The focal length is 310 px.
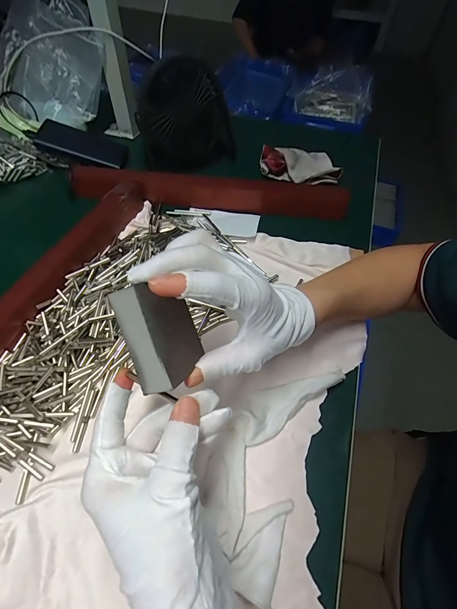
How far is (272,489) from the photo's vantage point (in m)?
0.258

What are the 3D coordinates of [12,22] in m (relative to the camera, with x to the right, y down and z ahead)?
(-0.316, -0.412, 0.459)

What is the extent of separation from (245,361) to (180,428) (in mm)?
67

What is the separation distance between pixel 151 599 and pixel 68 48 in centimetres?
66.9

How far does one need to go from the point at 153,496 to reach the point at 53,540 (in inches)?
5.70

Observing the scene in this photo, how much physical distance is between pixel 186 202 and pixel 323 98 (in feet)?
3.613

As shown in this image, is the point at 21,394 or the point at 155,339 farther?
the point at 21,394

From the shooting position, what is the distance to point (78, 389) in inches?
11.88

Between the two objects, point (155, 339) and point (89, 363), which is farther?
point (89, 363)

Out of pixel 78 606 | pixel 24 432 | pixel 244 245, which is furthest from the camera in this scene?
pixel 244 245

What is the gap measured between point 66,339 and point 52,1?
54.9 centimetres

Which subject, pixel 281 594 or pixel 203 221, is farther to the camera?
pixel 203 221

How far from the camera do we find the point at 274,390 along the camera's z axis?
304 mm

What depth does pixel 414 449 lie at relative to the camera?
45.2 cm

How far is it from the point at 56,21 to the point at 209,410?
572mm

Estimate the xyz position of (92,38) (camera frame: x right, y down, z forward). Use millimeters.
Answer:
(-197, -385, 455)

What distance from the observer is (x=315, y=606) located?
21.6 cm

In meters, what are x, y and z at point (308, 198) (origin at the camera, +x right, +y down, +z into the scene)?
(0.107, -0.141, 0.419)

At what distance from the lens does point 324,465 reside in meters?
0.269

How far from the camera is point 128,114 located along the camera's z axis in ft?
1.759

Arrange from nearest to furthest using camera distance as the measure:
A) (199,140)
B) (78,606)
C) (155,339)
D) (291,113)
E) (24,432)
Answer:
(155,339)
(78,606)
(24,432)
(199,140)
(291,113)

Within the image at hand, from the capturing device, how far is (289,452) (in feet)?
0.901

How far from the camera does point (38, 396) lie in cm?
28.8
